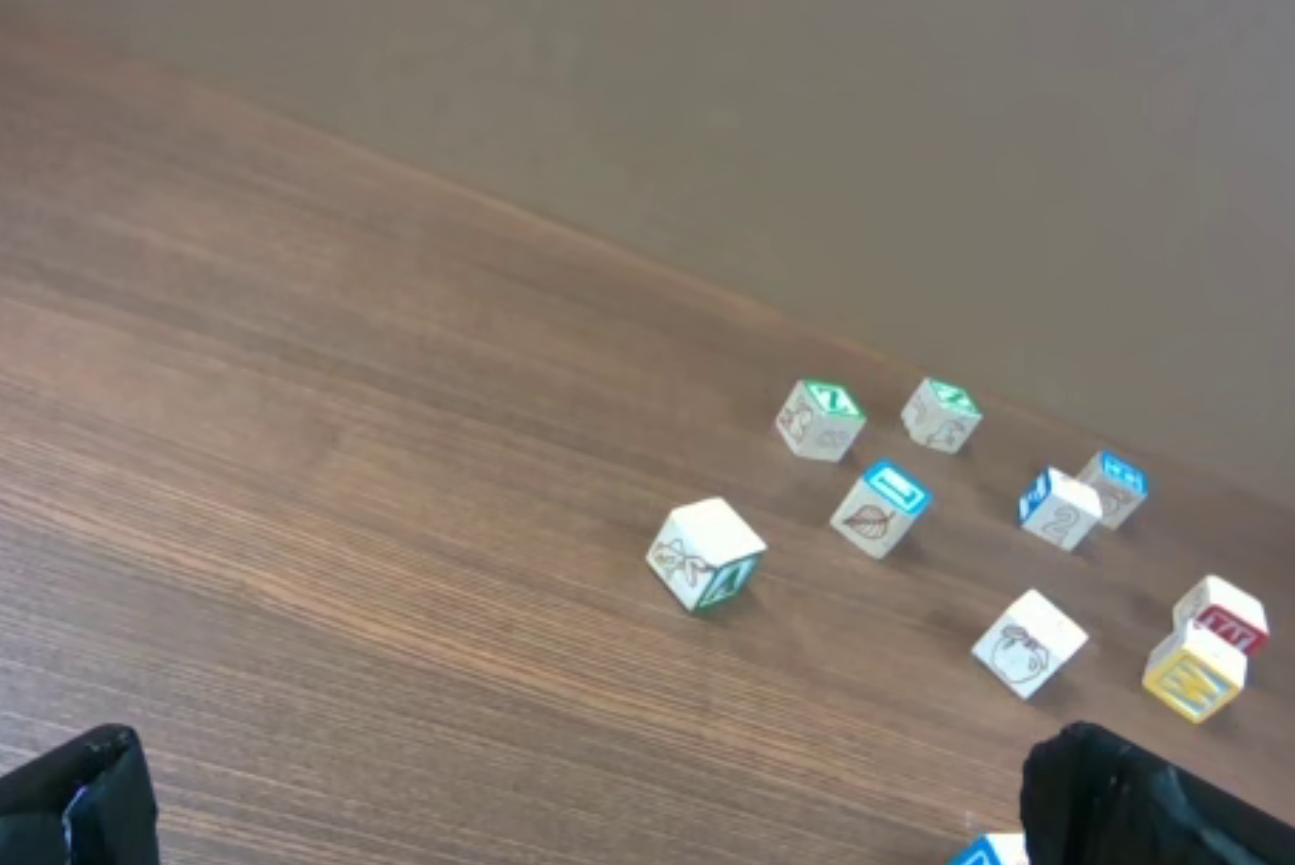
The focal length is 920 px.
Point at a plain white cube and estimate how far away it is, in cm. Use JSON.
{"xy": [1035, 639], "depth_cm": 39.0}
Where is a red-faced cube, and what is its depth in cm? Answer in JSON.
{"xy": [1217, 605], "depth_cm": 46.8}
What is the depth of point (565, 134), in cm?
58.1
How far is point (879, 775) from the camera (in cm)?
33.4
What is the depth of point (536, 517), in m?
0.374
